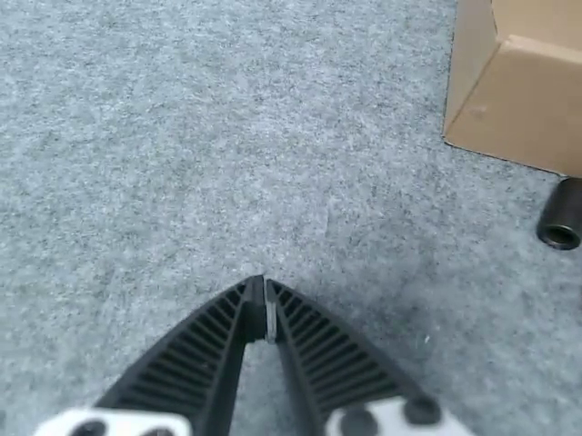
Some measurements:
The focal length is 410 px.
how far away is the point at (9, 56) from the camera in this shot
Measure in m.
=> Roughly 0.243 m.
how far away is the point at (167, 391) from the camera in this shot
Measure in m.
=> Roughly 0.082 m.
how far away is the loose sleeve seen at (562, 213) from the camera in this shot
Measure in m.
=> Roughly 0.199 m.
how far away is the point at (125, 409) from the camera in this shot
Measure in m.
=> Roughly 0.075 m.
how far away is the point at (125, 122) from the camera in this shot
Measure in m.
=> Roughly 0.223 m.
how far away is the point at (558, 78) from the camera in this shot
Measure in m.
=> Roughly 0.187 m.
